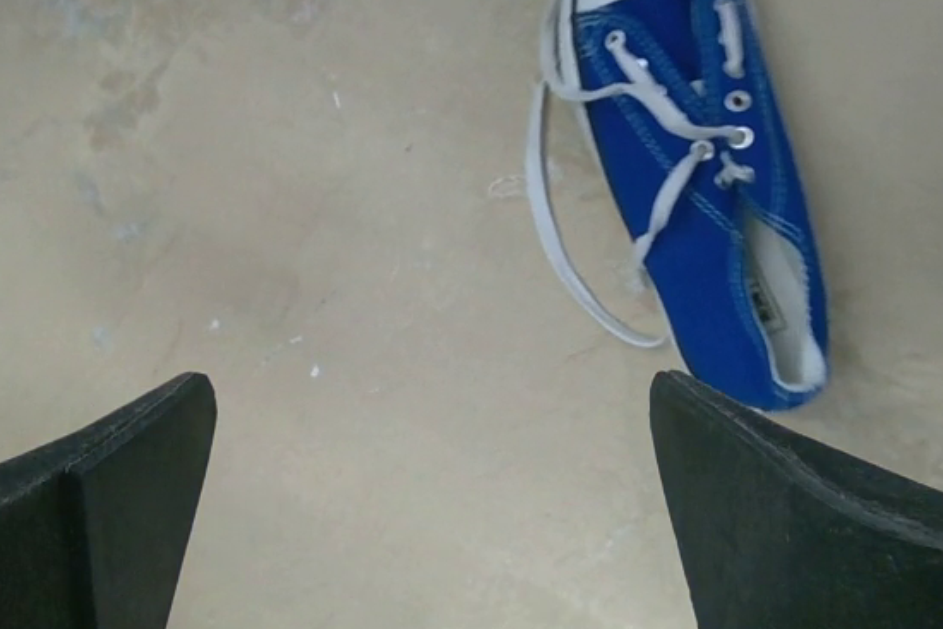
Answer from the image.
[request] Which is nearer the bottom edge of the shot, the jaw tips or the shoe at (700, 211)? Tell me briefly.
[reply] The jaw tips are closer to the bottom edge than the shoe at (700, 211).
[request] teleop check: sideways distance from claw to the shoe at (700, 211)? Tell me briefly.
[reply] Best guess: 5 inches right.
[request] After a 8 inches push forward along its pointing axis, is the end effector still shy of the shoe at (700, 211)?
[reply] no
